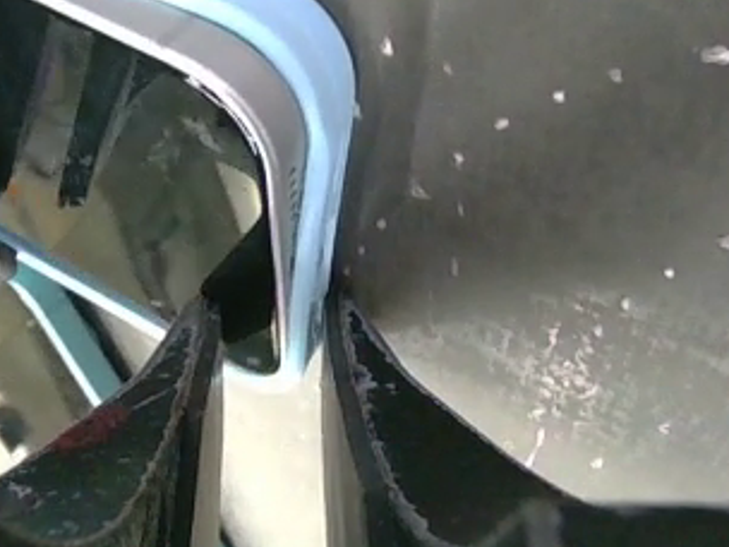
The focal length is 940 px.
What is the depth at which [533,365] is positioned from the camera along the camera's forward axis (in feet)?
0.444

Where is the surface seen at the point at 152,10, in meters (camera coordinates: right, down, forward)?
(-0.025, -0.031, 0.106)

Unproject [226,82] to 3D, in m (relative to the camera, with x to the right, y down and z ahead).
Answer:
(-0.015, -0.021, 0.103)

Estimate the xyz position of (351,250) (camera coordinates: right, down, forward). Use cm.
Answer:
(-0.2, -0.4, 13.9)

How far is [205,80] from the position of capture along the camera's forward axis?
0.103 m

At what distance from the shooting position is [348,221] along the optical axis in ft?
0.440

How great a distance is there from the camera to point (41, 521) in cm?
6.7

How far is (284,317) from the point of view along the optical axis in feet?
0.446

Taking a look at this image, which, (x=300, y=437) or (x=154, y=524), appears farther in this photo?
(x=300, y=437)

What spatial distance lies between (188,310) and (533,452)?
5.8cm

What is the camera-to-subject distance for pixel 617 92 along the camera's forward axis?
9.8 centimetres

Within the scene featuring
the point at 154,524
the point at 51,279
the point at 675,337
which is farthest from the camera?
the point at 51,279

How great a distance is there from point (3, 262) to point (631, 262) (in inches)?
3.90

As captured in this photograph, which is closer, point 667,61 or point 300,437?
point 667,61

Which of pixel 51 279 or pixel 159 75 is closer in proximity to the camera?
pixel 159 75

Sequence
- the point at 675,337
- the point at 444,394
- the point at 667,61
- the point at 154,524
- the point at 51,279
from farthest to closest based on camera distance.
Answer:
the point at 51,279 → the point at 444,394 → the point at 675,337 → the point at 667,61 → the point at 154,524

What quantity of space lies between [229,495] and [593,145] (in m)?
0.149

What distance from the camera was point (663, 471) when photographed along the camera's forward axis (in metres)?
0.137

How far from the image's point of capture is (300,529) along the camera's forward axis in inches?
8.51

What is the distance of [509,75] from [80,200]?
0.238 ft

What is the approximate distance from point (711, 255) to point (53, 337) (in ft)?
0.433

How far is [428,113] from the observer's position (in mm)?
113
